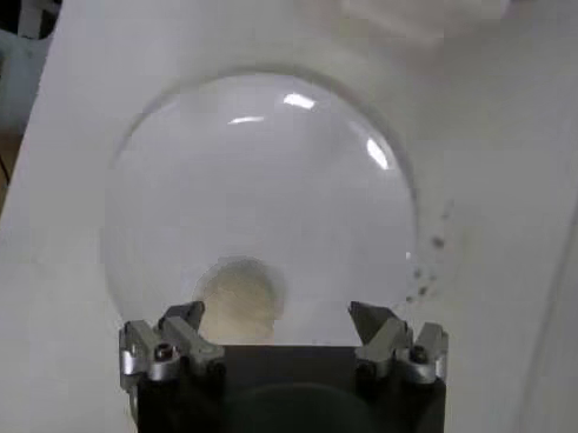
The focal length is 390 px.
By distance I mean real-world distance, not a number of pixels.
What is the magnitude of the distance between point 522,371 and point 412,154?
0.905 ft

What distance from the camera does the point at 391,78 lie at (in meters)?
0.415

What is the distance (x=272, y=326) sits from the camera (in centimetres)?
39.4

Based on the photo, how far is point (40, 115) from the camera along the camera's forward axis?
360 mm

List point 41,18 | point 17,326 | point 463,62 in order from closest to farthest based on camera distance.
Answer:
point 17,326, point 463,62, point 41,18

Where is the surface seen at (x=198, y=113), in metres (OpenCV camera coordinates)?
(-0.088, -0.099, 0.366)

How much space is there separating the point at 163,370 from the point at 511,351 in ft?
1.438

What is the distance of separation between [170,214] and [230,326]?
0.415 ft

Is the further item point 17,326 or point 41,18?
point 41,18

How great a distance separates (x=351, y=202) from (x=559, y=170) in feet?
0.802

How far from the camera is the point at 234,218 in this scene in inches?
15.29

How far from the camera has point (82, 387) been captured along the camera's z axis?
0.371m

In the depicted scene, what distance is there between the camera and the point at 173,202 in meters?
0.375

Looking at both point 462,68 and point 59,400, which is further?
point 462,68

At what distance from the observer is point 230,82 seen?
14.33 inches

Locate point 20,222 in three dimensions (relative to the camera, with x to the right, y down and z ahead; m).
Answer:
(-0.264, 0.006, 0.358)

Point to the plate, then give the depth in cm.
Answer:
(267, 187), 39.3 cm

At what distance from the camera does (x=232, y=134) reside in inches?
14.96
